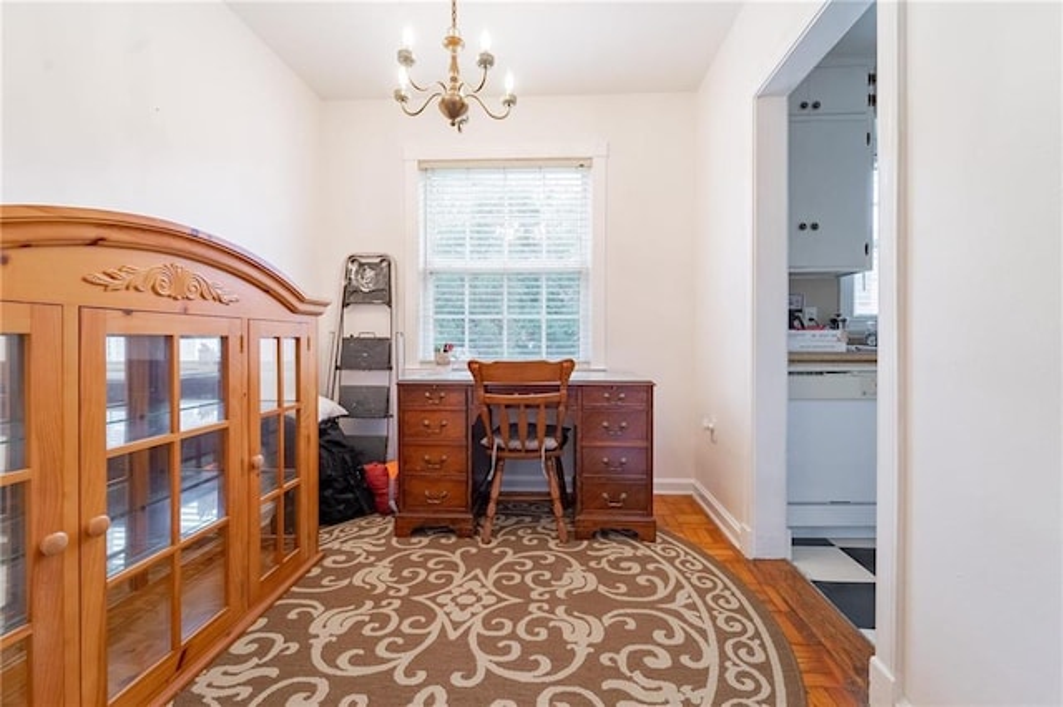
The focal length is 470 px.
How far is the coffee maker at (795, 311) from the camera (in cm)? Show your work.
Edge pixels: (796, 293), (796, 330)
Actual size ≈ 22.9 cm
Apparent size = 330 − 293 = 37 px
Distance from the camera = focal length × actual size / apparent size = 470 × 22.9 / 37 = 290.9 cm
